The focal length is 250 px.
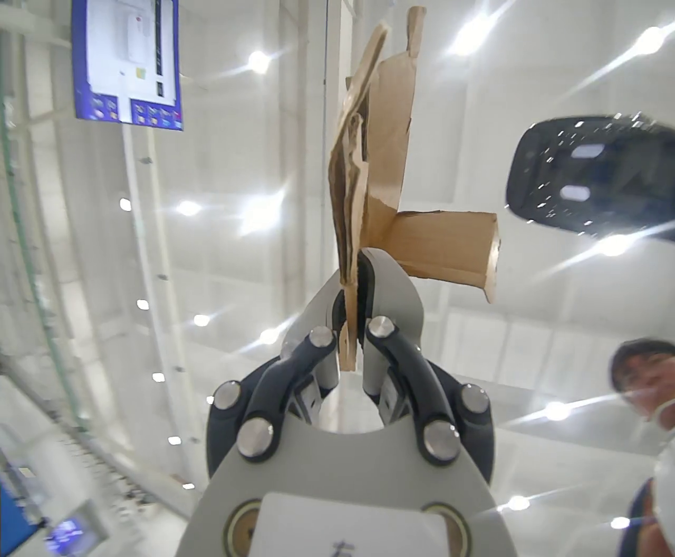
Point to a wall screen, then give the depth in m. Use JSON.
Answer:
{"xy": [129, 64], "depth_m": 2.518}

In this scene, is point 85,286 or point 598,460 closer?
point 598,460

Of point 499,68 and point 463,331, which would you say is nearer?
point 499,68

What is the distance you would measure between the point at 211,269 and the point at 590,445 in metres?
6.230

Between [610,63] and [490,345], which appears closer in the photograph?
[610,63]

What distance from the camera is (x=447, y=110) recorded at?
286.0 cm

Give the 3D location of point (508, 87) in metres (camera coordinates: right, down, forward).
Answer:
(1.592, -1.819, 2.473)

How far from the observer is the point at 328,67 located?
11.070 ft

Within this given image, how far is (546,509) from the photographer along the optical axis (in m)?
3.694

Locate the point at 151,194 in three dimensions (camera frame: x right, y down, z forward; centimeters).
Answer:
(-302.7, -115.3, 372.7)

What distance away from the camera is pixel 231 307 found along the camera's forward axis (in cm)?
456.9

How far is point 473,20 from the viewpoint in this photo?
239.8 centimetres

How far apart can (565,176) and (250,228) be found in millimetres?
4505

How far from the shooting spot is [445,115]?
9.475 ft

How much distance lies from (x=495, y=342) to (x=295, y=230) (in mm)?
3564

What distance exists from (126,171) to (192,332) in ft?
9.199

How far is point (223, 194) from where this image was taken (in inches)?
163.52

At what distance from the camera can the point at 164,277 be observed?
403.4 centimetres
